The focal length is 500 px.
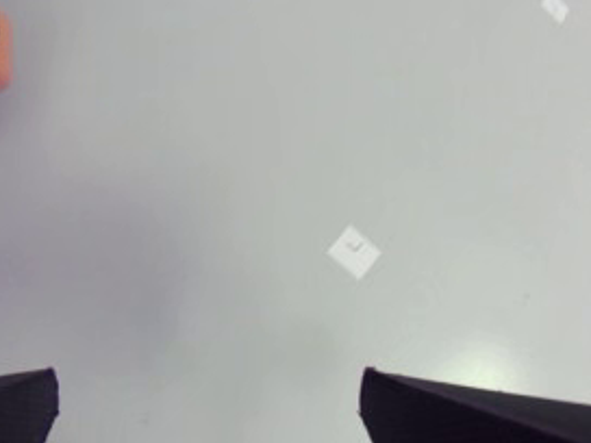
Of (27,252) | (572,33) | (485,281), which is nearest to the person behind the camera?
(27,252)

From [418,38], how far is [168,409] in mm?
208

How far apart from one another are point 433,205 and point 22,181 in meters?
0.18

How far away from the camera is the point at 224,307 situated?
0.20m

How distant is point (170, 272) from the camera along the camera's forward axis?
20.0 centimetres

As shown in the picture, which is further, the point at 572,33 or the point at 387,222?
the point at 572,33

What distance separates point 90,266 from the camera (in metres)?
0.20

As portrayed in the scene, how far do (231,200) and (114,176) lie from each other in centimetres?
5.2

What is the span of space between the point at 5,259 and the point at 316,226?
5.44 inches

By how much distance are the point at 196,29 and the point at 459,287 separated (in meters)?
0.17

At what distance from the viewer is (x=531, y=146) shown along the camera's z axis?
0.23 m

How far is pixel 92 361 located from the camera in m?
0.19

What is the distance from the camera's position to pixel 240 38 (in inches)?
8.60

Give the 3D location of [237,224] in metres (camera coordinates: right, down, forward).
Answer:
(-0.024, 0.001, 0.206)

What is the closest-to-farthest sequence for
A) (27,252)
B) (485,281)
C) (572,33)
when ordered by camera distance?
(27,252)
(485,281)
(572,33)

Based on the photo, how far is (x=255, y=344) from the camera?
19.9 centimetres

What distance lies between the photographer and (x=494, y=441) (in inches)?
2.39

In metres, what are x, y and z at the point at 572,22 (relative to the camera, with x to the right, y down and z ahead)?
(0.169, -0.119, 0.245)

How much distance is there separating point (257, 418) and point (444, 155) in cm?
14.3

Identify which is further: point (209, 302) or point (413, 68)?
point (413, 68)

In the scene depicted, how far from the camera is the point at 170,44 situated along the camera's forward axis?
0.21 m

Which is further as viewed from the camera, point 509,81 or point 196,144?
point 509,81

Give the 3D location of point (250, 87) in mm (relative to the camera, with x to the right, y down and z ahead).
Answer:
(-19, -60, 215)
